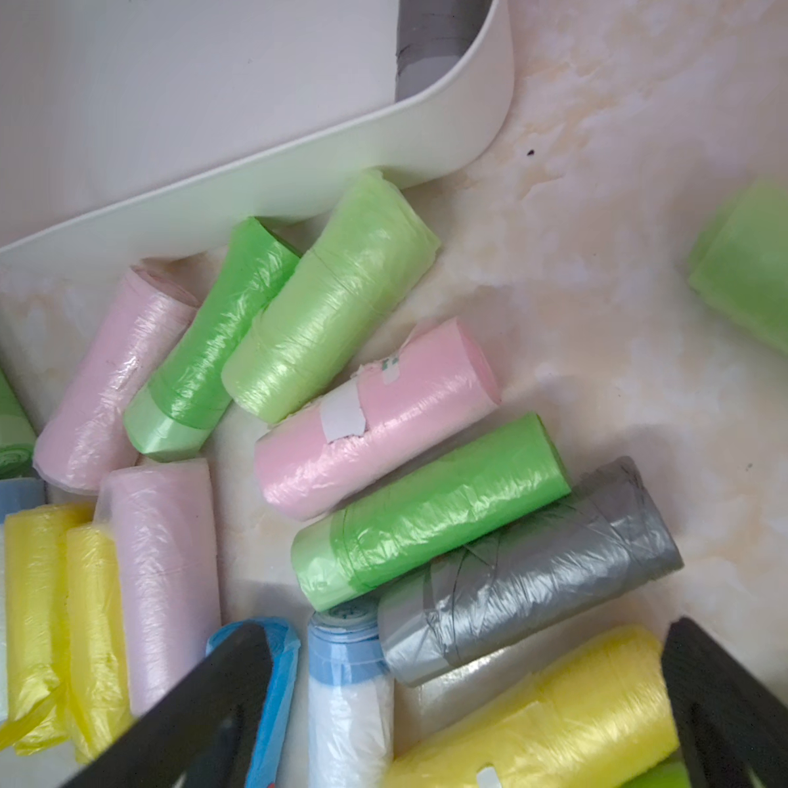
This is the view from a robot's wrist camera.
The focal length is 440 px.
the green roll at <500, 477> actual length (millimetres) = 147
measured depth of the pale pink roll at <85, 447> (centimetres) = 27.4
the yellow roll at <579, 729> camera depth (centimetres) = 18.6
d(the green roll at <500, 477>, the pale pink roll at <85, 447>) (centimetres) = 26.1
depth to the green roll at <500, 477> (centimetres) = 20.6
